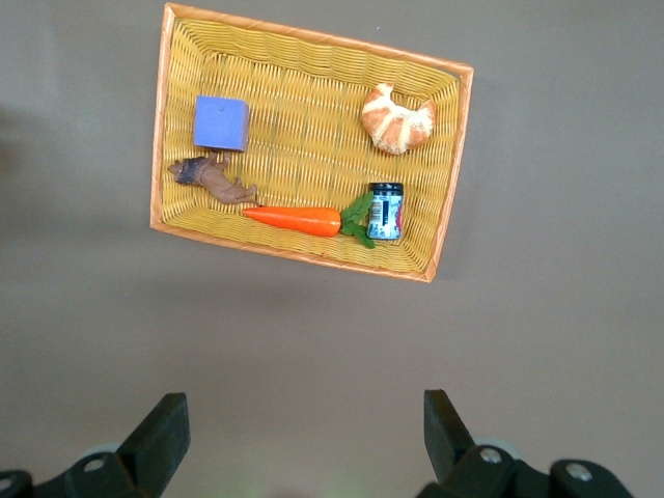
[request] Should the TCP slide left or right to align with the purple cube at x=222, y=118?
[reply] left
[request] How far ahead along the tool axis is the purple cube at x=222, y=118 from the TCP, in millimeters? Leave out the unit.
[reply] 374
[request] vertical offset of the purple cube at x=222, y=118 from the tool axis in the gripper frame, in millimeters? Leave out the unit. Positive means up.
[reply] 187
